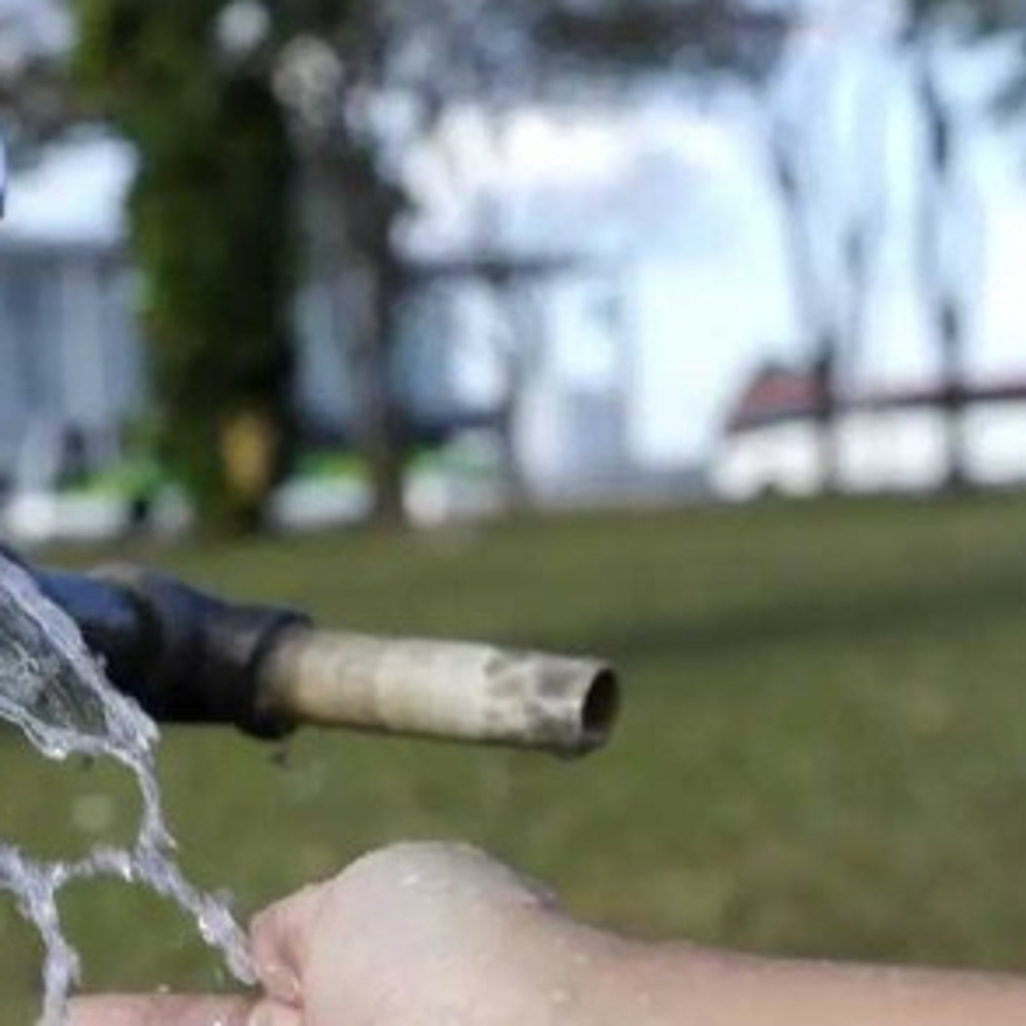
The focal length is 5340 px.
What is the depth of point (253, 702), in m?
1.508
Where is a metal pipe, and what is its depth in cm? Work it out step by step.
Location: (439, 691)
Endpoints: (260, 674), (618, 709)
Apparent size = sqrt((618 - 260)**2 + (709 - 674)**2) = 360 px
True size ~ 9.9 cm
Depth = focal length * true size / apparent size = 5340 * 9.9 / 360 = 146.8 cm
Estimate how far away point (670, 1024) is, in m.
1.131
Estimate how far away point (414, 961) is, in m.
1.201
